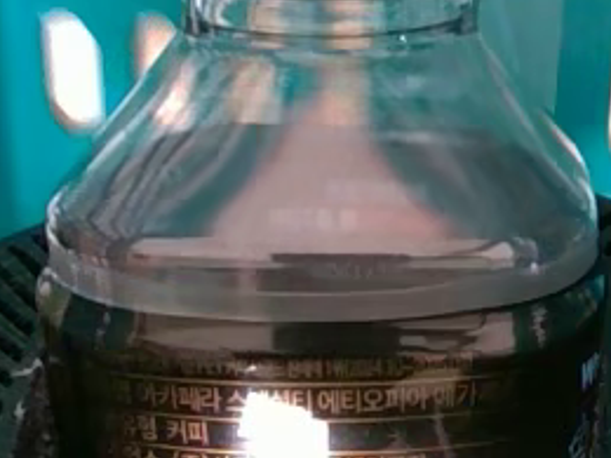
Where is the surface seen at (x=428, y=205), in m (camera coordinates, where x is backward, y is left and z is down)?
(-0.091, -0.012, -0.002)

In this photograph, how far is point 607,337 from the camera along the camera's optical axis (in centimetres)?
10.0

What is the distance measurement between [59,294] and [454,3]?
52 mm

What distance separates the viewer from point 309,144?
0.093 m

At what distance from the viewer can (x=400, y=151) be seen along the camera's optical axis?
93 millimetres

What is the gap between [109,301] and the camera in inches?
3.67

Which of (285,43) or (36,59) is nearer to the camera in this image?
(285,43)

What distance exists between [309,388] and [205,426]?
0.036ft

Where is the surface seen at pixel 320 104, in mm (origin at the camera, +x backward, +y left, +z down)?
(-94, -2, -13)

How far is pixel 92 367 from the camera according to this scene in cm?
9.4

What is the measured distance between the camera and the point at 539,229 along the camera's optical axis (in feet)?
0.307

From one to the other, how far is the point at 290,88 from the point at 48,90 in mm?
111

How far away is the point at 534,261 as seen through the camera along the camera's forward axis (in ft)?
0.302

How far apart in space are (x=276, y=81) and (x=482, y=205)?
0.025 meters

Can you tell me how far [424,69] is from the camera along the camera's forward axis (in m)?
0.096

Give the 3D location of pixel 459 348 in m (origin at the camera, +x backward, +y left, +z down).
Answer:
(-0.088, -0.015, 0.012)

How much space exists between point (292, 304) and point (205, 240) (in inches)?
0.43

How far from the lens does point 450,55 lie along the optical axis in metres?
0.098

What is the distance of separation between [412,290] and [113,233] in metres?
0.031

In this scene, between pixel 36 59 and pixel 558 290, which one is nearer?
pixel 558 290
